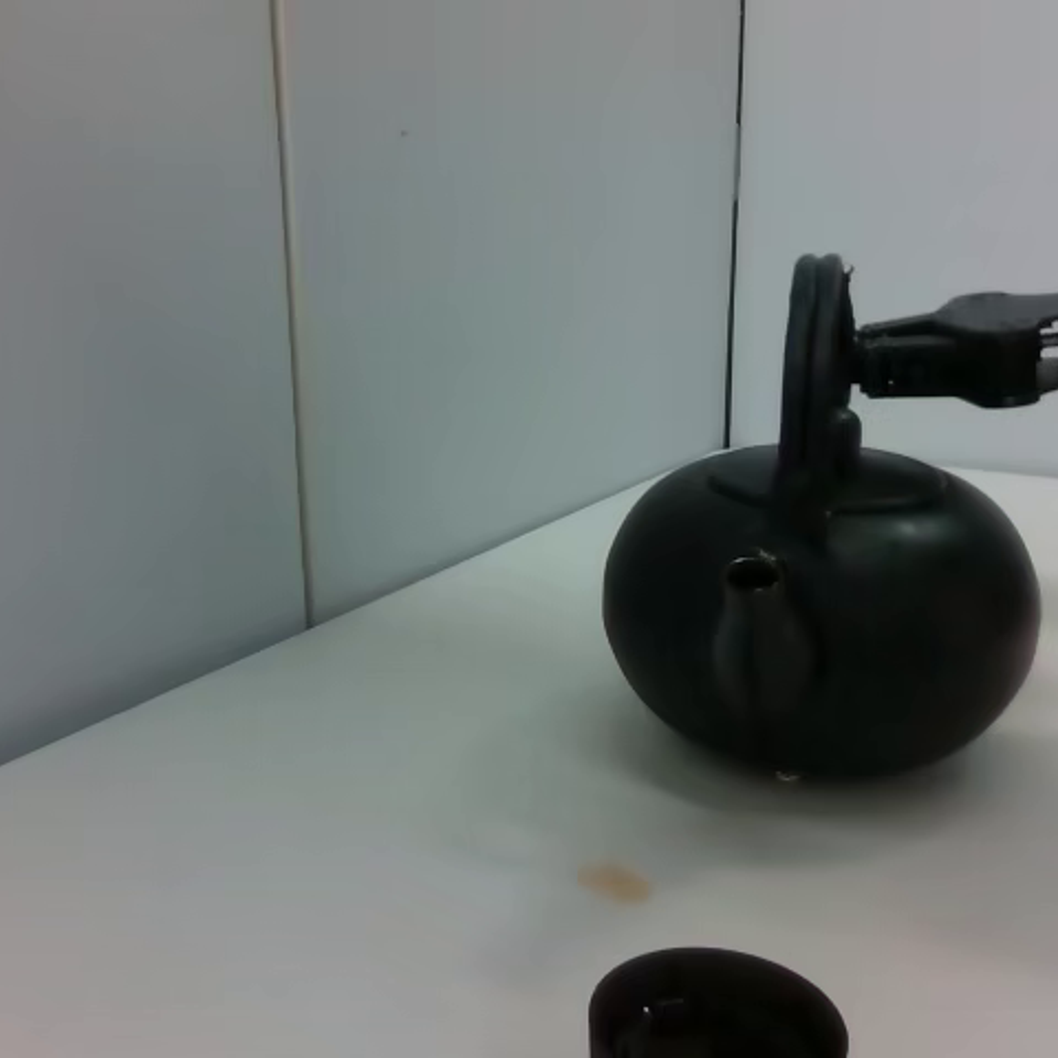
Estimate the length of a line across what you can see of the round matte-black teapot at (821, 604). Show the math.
True size: about 13.9 cm
Edge pixels: (793, 772), (868, 326)
Size in pixels = sqrt((868 - 793)^2 + (772 - 326)^2) = 452 px
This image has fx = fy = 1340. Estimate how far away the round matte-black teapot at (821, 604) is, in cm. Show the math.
Distance from the camera = focal length * true size / size in pixels = 1340 * 13.9 / 452 = 41.2 cm
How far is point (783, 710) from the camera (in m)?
0.39
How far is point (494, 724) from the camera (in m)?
0.49
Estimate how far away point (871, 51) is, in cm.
76.1
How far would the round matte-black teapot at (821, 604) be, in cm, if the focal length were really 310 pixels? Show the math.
Distance from the camera = focal length * true size / size in pixels = 310 * 13.9 / 452 = 9.5 cm
